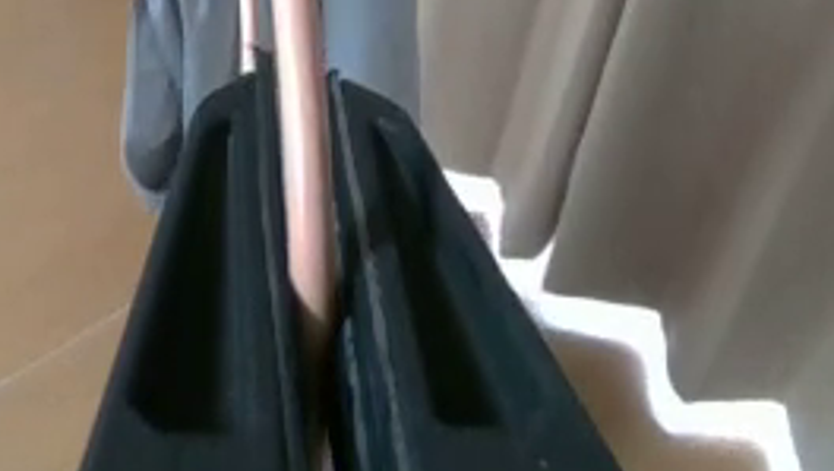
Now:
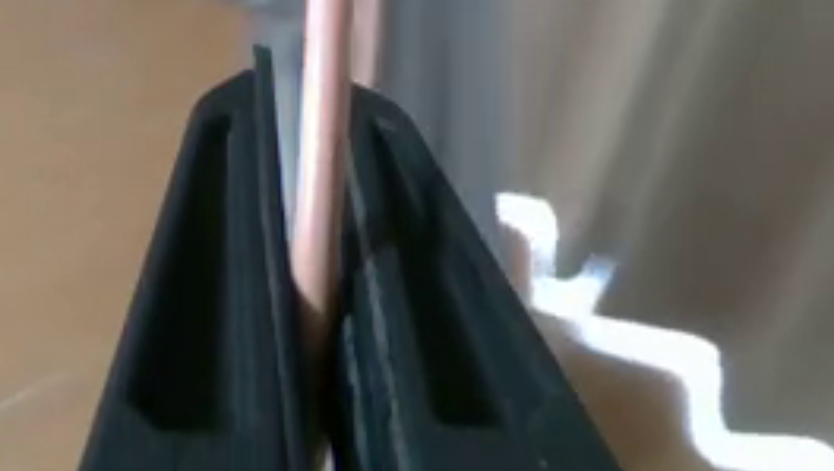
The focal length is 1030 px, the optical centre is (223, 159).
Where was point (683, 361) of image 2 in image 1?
[637, 334]
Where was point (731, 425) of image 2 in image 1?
[685, 393]
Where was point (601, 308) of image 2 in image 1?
[553, 285]
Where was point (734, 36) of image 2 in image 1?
[678, 12]
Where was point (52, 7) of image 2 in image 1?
[12, 5]
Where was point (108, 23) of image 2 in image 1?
[69, 19]
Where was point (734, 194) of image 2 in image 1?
[683, 166]
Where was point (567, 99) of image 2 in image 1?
[521, 79]
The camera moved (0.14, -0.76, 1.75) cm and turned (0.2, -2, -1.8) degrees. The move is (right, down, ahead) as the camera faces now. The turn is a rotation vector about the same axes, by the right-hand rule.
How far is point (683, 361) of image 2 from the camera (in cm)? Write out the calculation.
In image 1: (637, 334)
Lens distortion: small
Without the rotation = (637, 334) rotated by (-0.2, 2, 1.8) degrees = (674, 354)
Parallax in x = 674 - 683 = -9 px, too small to triangulate
Estimated depth ≈ 112.8 cm
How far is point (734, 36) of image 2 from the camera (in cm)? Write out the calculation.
In image 1: (678, 12)
Lens distortion: small
Without the rotation = (678, 12) rotated by (-0.2, 2, 1.8) degrees = (726, 28)
Parallax in x = 726 - 734 = -8 px, too small to triangulate
Estimated depth ≈ 85.3 cm
